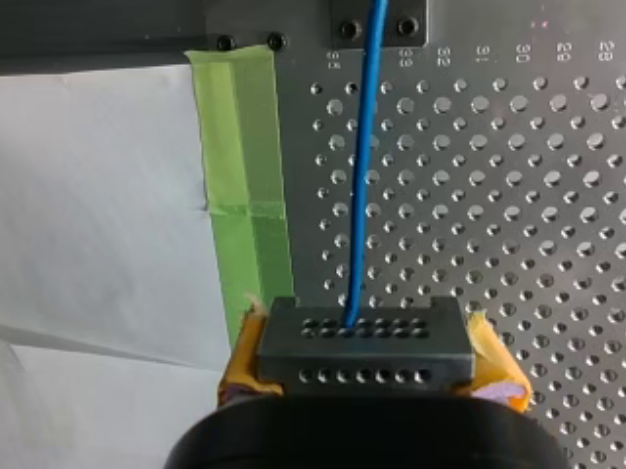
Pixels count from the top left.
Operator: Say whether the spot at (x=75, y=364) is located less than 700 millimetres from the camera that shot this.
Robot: Yep.
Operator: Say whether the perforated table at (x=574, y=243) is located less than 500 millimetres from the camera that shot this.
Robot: Yep.
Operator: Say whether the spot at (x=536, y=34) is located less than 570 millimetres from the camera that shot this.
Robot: Yep.
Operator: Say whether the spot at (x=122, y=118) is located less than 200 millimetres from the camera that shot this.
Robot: Nope.
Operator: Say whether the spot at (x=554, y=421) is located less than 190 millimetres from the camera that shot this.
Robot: Nope.
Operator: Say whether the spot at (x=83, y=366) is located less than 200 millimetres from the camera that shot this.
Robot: Nope.
